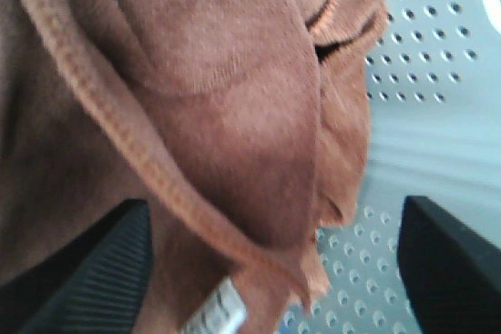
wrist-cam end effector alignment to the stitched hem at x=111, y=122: left 0.042 m, up 0.029 m
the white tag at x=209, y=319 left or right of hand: left
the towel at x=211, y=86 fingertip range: 0.061 m
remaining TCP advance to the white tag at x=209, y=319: 0.010 m
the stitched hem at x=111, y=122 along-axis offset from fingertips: 0.007 m
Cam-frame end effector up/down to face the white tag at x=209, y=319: down
